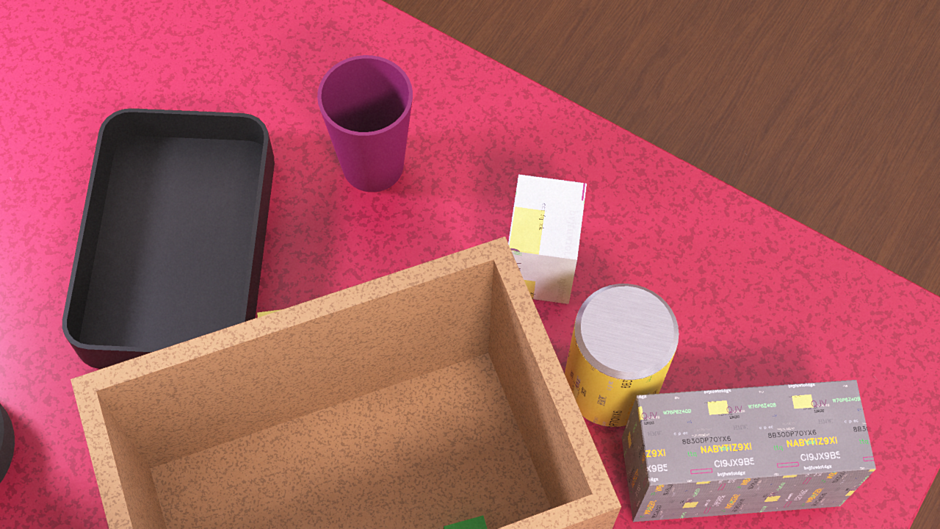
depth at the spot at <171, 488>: 99.6 centimetres.
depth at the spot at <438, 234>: 109.5 centimetres.
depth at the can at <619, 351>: 93.2 centimetres.
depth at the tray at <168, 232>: 109.0 centimetres.
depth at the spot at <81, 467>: 100.5 centimetres.
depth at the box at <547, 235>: 100.2 centimetres.
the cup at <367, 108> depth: 109.2 centimetres.
